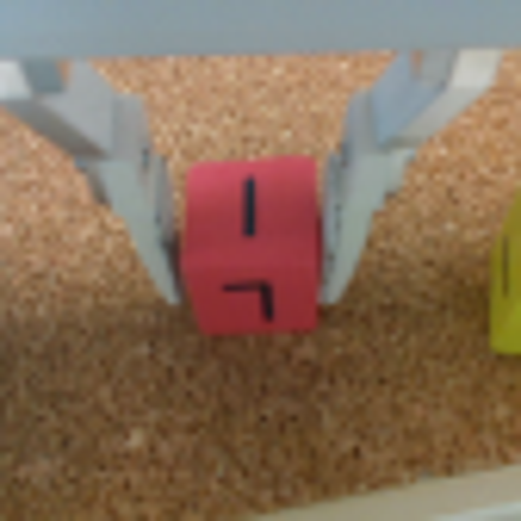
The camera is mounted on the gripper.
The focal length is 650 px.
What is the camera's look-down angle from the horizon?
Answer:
57°
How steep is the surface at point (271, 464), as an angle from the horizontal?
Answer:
0°
